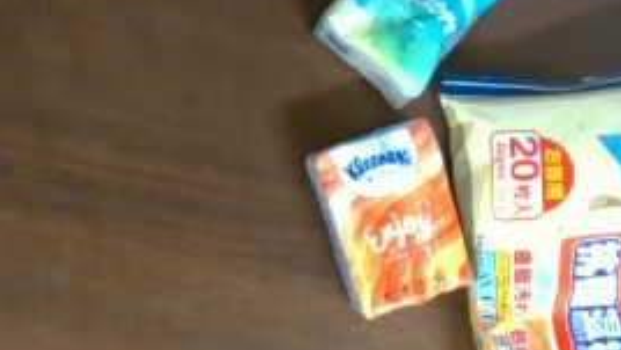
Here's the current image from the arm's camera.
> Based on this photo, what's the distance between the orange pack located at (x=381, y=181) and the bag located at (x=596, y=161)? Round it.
4 inches.
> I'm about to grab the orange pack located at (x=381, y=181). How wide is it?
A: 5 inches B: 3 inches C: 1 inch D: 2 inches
D
